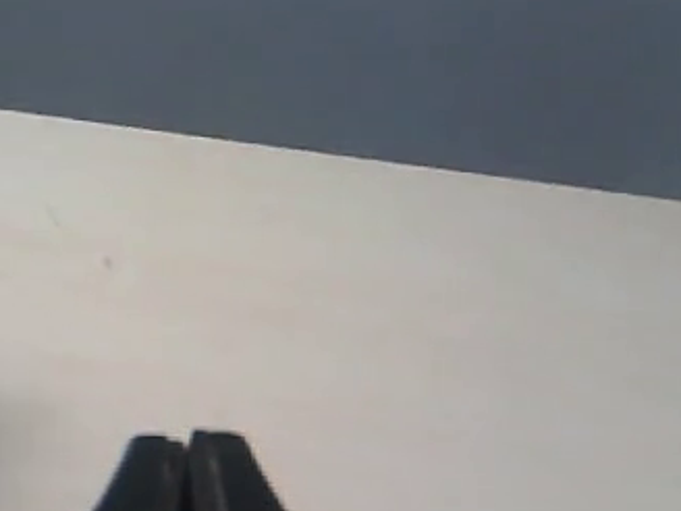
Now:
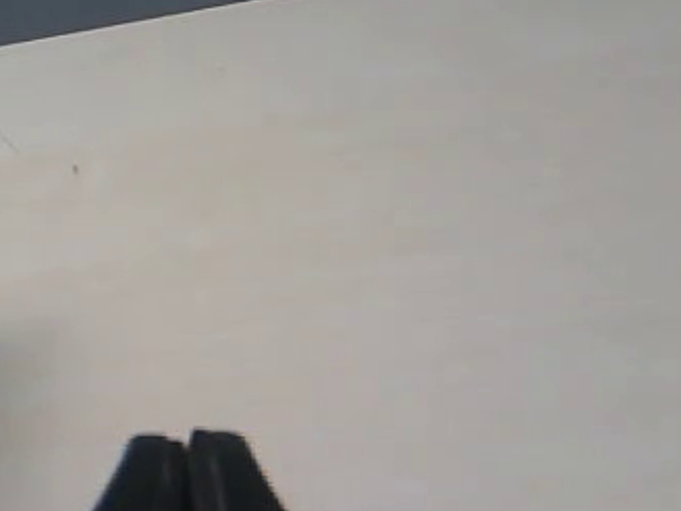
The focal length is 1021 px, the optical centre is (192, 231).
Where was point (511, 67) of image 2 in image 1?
[540, 298]
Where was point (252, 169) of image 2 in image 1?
[274, 317]
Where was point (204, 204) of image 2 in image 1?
[221, 337]
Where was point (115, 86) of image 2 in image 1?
[164, 193]
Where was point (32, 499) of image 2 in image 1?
out of view
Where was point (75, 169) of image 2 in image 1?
[107, 262]
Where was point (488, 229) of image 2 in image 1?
[485, 451]
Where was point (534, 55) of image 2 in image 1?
[564, 293]
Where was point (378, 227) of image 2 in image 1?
[381, 414]
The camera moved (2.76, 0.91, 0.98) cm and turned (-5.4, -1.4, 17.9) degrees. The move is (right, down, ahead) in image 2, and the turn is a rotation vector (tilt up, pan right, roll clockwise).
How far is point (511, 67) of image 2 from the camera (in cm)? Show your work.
In image 1: (540, 298)
Lens distortion: small
Without the rotation = (540, 298) rotated by (5.4, 1.4, -17.9) degrees = (558, 88)
Shift in x = 558 - 511 = 47 px
Pixels from centre = 558 - 192 = 366 px
Depth = (focal length * move right - pixels from centre * move ahead) / shift = (1021 * 2.76 - 366 * 0.98) / 47 = (2817.96 - 358.68) / 47 = 2459.28 / 47 = 52.3 cm
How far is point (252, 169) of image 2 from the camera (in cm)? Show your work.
In image 1: (274, 317)
Lens distortion: small
Without the rotation = (274, 317) rotated by (5.4, 1.4, -17.9) degrees = (306, 189)
Shift in x = 306 - 252 = 54 px
Pixels from centre = 306 - 192 = 114 px
Depth = (focal length * move right - pixels from centre * move ahead) / shift = (1021 * 2.76 - 114 * 0.98) / 54 = (2817.96 - 111.72) / 54 = 2706.24 / 54 = 50.1 cm
